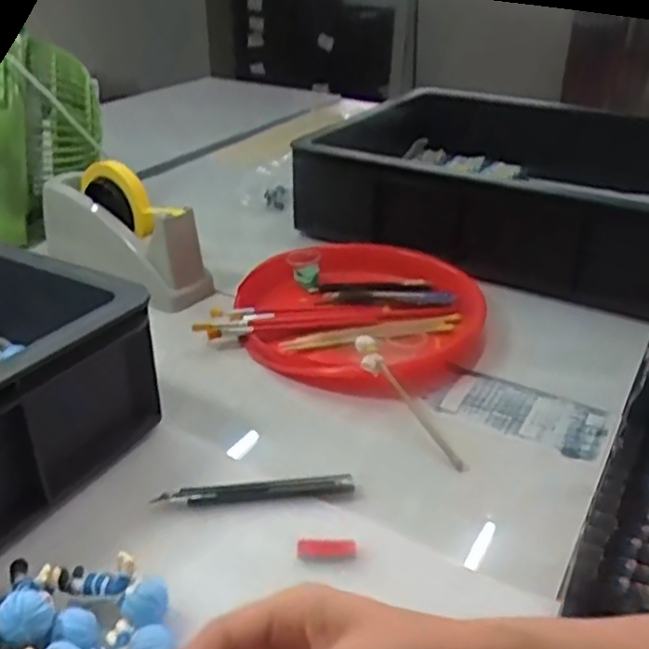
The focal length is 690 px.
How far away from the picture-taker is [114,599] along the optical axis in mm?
391

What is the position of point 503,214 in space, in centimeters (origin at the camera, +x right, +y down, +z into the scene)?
(19.9, -12.2, 76.5)

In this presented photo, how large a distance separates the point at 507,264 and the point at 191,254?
1.241 ft

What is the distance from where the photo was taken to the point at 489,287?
78.8cm

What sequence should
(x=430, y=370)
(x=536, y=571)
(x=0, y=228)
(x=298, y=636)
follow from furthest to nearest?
(x=0, y=228) > (x=430, y=370) > (x=536, y=571) > (x=298, y=636)

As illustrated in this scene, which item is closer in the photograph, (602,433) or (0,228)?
(602,433)

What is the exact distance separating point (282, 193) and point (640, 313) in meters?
0.515

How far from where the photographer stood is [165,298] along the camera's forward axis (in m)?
0.742

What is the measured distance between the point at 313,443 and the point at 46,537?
0.199m

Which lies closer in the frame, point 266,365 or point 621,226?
point 266,365

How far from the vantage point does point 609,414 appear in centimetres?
58.3

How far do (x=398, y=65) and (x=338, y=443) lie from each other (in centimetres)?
114.5

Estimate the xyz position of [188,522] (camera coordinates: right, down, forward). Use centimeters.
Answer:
(-9.1, 13.2, 46.2)

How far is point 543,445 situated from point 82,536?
348 millimetres

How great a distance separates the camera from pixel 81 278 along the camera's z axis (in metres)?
0.523

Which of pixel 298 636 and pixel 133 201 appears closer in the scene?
pixel 298 636

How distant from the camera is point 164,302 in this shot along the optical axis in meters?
0.743

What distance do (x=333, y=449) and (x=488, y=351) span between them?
23.4 centimetres

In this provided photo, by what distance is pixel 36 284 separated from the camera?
55.8cm

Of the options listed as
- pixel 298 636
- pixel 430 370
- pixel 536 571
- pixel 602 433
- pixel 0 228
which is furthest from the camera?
pixel 0 228

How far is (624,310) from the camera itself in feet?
2.428

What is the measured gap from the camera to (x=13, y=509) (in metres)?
0.446

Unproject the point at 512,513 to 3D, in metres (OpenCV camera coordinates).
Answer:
(0.132, 0.133, 0.484)
